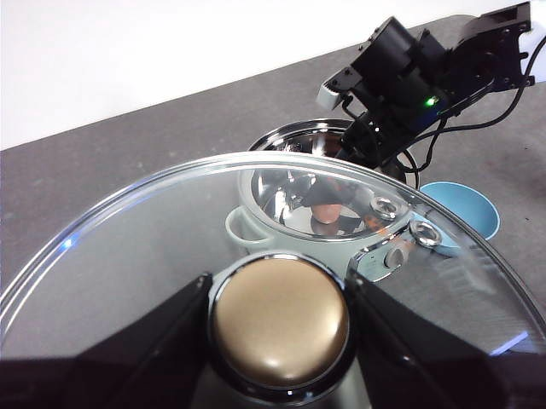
1. closer one? the plate near (464, 205) / the spot at pixel (231, 269)
[A] the spot at pixel (231, 269) [B] the plate near (464, 205)
A
2. How far from the plate near (464, 205) is the spot at pixel (153, 190)?
[A] 514 mm [B] 731 mm
A
3. How much larger is the depth of the spot at pixel (467, 47) than that of the spot at pixel (153, 190)?
[A] 308 mm [B] 149 mm
B
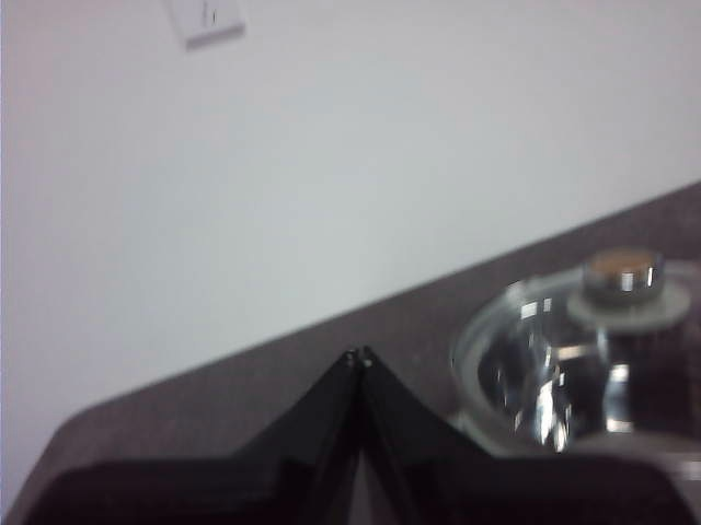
4. closer one? the lid near (570, 373) / the spot at pixel (515, 144)
[A] the spot at pixel (515, 144) [B] the lid near (570, 373)
B
5. How far from the lid near (570, 373) is the spot at pixel (593, 139)?
[A] 1046 mm [B] 584 mm
B
6. How much larger is the depth of the spot at pixel (593, 139) than that of the spot at pixel (289, 123)?
[A] 202 mm [B] 307 mm [C] 88 mm [D] 133 mm
D
